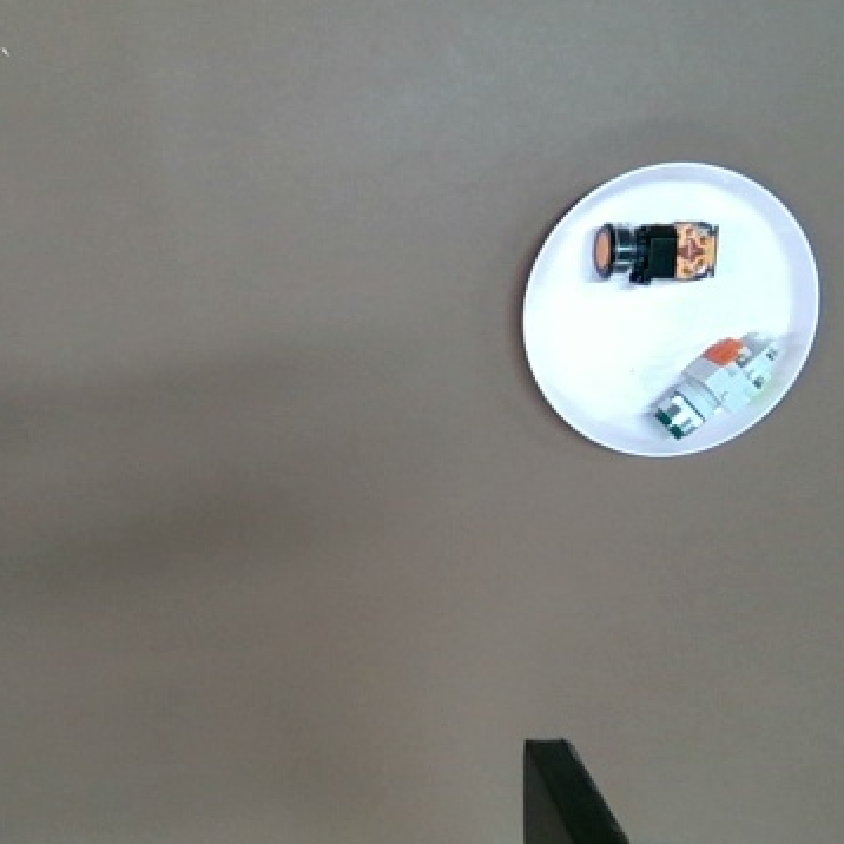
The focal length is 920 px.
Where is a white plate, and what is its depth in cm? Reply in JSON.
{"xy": [609, 343], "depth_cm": 59.1}
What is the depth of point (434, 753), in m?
0.666
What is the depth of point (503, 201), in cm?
57.8
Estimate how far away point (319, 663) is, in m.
0.652
